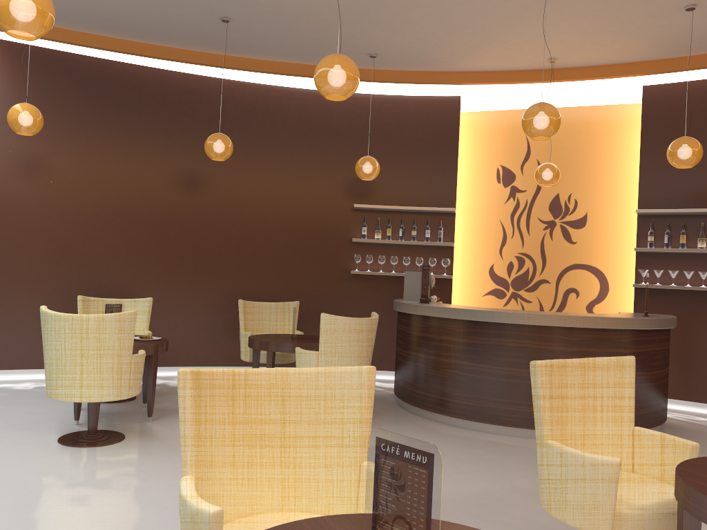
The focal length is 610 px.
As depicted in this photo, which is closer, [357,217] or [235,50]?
[235,50]

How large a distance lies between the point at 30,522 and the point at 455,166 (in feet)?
20.9

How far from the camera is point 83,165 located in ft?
23.7

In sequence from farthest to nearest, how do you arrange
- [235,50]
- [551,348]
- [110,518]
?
[235,50] > [551,348] > [110,518]

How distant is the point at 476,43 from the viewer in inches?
269

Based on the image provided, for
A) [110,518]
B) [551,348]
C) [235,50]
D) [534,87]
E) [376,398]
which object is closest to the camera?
[110,518]

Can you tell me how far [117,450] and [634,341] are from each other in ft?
14.4

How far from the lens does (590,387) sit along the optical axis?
3.08 metres

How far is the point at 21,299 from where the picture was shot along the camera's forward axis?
695cm

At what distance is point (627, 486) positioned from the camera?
2.75 metres

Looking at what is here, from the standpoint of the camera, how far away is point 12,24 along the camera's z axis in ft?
9.99

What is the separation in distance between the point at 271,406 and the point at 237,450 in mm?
198

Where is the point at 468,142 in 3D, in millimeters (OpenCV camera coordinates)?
(1662, -1772, 8853)

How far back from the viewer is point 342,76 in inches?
151

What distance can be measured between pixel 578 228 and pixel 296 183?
12.6 feet

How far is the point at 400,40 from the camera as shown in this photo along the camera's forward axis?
22.4 ft

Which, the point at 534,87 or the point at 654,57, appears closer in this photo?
the point at 654,57

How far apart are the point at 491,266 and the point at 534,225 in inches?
31.9

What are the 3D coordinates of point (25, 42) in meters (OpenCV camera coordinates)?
(-3.82, -2.59, 7.13)

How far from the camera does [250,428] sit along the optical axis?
2265 mm

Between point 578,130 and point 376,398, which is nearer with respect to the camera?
point 376,398

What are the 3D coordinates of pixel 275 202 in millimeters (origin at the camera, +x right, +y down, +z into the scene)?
(-1030, -821, 8049)

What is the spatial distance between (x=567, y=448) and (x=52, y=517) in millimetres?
2640
